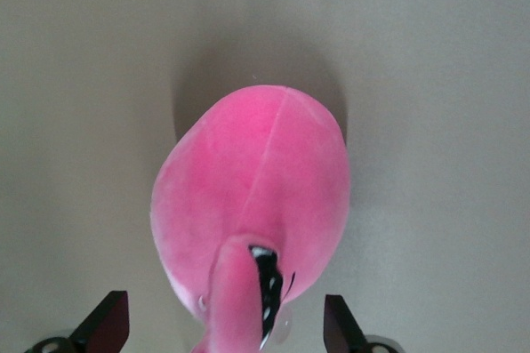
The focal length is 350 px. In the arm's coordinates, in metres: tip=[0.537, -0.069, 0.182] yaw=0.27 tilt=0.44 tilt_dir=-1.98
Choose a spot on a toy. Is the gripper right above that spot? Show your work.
Toy: at (253, 201)
Spot straight below the gripper: (226, 316)
Gap right in the picture ≈ 0.004 m
Gap up in the picture ≈ 0.045 m
Picture right, in the arm's axes = (cos(yaw), sin(yaw)) = (cos(0.27), sin(0.27)) = (0.964, 0.267)
Picture up, in the arm's axes = (-sin(yaw), cos(yaw)) = (-0.267, 0.964)
Move = gap right * picture right + gap up * picture up = 0.004 * (0.964, 0.267) + 0.045 * (-0.267, 0.964) = (-0.008, 0.044) m
Target = tip + move = (0.537, -0.069) + (-0.008, 0.044) = (0.529, -0.025) m
Distance to move = sqrt((-0.008)^2 + 0.044^2) = 0.045 m
Lined up (within 0.02 m)? 0.045 >= 0.02, so no
